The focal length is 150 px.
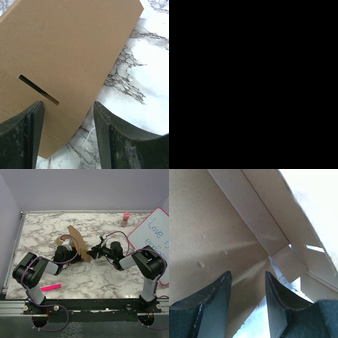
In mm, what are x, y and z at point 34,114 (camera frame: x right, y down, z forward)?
(-36, 22, 108)

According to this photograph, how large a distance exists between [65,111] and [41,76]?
0.047 m

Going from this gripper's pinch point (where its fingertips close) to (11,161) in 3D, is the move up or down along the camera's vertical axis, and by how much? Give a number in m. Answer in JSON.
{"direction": "down", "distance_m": 0.017}

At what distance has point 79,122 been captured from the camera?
0.584 feet

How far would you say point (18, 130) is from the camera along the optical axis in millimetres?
80

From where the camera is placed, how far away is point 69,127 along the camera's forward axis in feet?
0.573

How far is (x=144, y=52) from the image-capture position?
226 mm

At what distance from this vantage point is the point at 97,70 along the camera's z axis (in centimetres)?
18.3

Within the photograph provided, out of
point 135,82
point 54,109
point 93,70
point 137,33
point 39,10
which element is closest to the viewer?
point 39,10

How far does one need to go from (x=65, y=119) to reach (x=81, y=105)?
2.4 cm

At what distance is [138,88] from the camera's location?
7.97 inches

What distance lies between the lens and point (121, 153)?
62mm

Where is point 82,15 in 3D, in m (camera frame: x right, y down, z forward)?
(-0.002, -0.073, 0.163)

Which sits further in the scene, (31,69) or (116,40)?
(116,40)

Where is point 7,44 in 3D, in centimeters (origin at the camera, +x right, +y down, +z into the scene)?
(-6.6, -3.4, 12.7)

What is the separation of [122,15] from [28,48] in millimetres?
133

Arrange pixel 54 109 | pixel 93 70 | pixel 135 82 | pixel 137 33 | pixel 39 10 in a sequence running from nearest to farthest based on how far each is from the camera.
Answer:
pixel 39 10 < pixel 54 109 < pixel 93 70 < pixel 135 82 < pixel 137 33

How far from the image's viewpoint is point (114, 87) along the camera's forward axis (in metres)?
0.212

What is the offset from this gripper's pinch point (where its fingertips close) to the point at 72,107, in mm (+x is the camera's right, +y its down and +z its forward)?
(3, 5, 21)

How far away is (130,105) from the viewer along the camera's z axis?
0.195 m

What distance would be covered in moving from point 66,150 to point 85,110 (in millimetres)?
57

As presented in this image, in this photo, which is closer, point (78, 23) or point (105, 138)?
point (105, 138)

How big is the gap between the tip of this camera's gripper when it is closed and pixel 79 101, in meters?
0.026

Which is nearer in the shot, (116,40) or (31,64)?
(31,64)

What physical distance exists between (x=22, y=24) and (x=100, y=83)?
105mm

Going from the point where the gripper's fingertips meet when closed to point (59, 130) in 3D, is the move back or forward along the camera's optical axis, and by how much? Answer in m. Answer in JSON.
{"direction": "forward", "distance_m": 0.023}

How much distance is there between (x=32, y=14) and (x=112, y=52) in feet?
0.341
